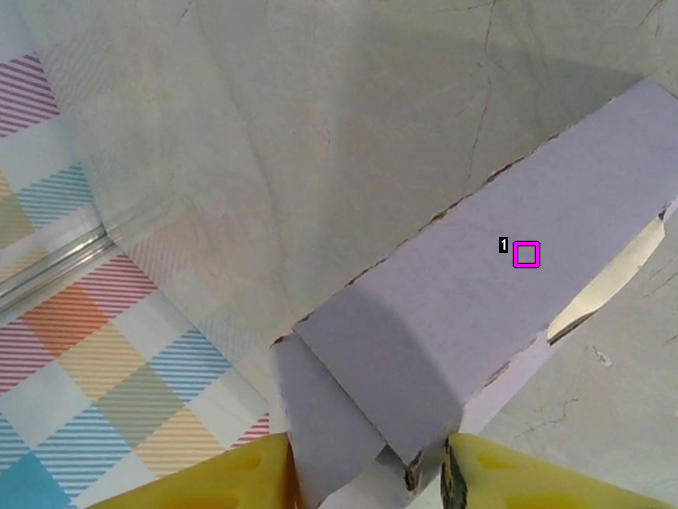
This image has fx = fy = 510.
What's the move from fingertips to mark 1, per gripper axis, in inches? The displacement from the fingertips to mark 1 in the end-effector frame is 1.2 in to the right, 1.1 in up and 1.1 in forward.
